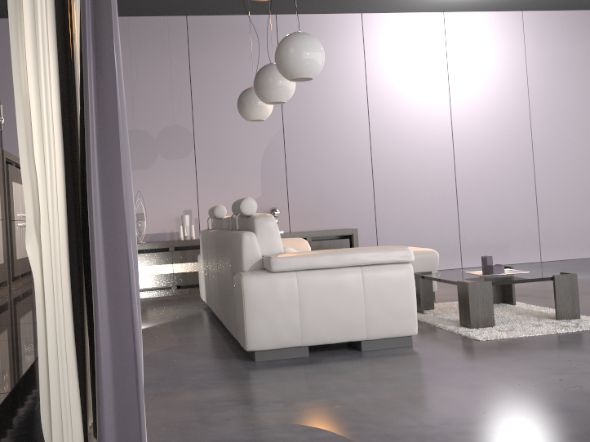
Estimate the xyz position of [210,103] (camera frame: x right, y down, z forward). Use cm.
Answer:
(-92, -130, 787)

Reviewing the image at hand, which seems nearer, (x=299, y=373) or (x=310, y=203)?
(x=299, y=373)

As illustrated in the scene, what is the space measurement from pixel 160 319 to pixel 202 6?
359cm

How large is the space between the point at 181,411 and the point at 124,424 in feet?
2.51

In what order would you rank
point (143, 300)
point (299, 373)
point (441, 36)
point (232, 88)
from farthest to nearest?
point (441, 36)
point (232, 88)
point (143, 300)
point (299, 373)

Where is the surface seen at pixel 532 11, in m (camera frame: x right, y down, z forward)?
(2.84, -2.51, 8.68)

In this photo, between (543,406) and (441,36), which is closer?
(543,406)

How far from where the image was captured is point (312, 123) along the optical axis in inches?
319

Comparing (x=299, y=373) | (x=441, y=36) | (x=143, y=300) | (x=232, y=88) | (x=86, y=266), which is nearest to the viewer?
(x=86, y=266)

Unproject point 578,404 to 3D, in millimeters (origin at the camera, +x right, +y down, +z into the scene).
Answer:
(1007, 651, 2636)

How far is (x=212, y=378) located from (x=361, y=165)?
515cm

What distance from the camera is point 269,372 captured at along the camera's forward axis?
3459mm

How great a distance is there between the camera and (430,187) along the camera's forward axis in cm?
839

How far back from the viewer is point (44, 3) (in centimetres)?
181

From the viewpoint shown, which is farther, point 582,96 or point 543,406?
point 582,96

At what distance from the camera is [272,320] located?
370 centimetres

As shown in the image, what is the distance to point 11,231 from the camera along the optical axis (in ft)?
17.9

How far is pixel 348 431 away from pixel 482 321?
79.8 inches

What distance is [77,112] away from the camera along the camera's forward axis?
8.46 feet

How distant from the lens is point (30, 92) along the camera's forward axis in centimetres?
168

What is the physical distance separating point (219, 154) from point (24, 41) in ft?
20.6

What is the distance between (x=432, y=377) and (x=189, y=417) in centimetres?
107

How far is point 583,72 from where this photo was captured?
8811 millimetres
